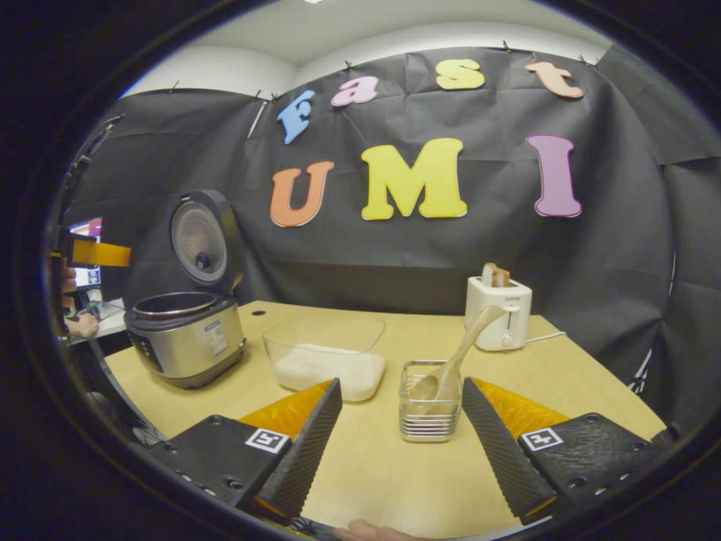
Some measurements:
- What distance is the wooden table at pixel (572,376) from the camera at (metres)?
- Depth: 0.30 m.
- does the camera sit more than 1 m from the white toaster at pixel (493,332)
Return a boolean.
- false
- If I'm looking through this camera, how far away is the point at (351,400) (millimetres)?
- Around 353 mm.
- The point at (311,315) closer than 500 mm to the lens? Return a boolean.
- false
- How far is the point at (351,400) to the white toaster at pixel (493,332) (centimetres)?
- About 35 cm.
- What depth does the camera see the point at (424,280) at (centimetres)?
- 78 cm, roughly.
